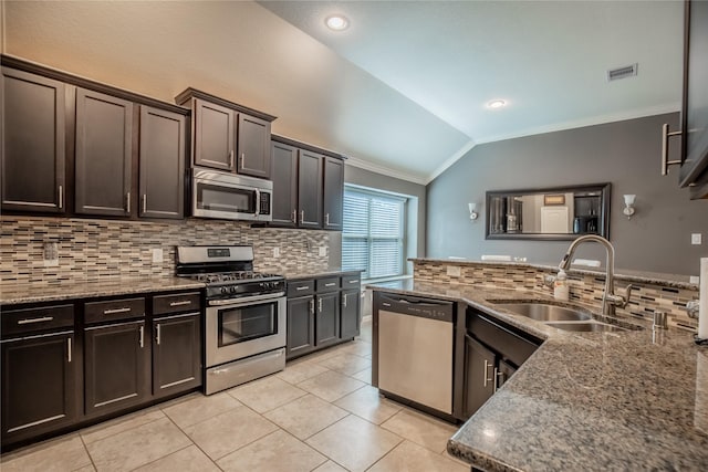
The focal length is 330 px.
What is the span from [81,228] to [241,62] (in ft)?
6.16

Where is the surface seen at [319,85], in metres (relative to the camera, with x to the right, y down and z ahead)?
(-0.35, -1.52, 3.39)

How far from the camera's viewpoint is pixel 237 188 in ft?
10.4

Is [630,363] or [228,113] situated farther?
[228,113]

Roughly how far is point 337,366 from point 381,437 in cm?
128

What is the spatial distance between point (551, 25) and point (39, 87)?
12.2ft

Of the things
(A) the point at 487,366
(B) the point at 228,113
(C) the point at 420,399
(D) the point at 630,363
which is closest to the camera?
(D) the point at 630,363

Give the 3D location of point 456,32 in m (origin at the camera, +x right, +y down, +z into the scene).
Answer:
(0.83, -1.65, 2.71)

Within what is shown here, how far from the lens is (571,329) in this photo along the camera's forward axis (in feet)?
5.65

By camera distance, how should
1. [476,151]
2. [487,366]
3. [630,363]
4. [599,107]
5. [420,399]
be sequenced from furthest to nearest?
[476,151] > [599,107] > [420,399] > [487,366] > [630,363]

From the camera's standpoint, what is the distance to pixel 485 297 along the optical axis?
7.50ft

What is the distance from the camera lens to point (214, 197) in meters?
3.03

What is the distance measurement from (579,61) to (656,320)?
2.70m

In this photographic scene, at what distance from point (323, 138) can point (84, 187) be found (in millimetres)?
2599

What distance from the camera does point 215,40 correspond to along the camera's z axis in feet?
8.55

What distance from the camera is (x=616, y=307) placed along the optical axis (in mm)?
1743

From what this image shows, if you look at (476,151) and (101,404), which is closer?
(101,404)

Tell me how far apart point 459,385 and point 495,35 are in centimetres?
275

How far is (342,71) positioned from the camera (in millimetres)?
3291

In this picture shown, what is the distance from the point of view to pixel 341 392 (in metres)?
2.85

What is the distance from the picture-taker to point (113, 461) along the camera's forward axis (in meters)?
1.94

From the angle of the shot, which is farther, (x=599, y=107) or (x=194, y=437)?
(x=599, y=107)

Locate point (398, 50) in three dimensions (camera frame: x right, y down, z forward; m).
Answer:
(0.40, -1.65, 2.97)
